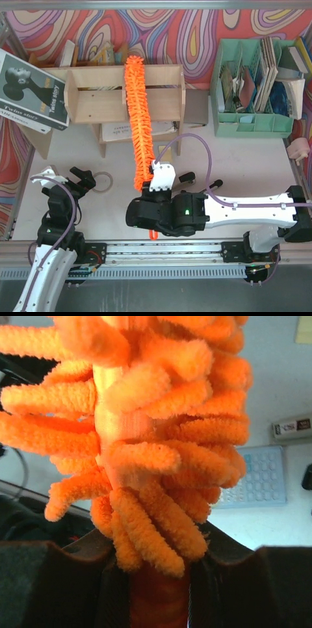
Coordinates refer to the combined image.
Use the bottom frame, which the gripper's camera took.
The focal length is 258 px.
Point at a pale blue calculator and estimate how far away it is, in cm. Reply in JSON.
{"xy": [256, 479], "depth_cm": 34.5}
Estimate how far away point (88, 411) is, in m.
0.072
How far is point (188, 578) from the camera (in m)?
0.081
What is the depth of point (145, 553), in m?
0.070
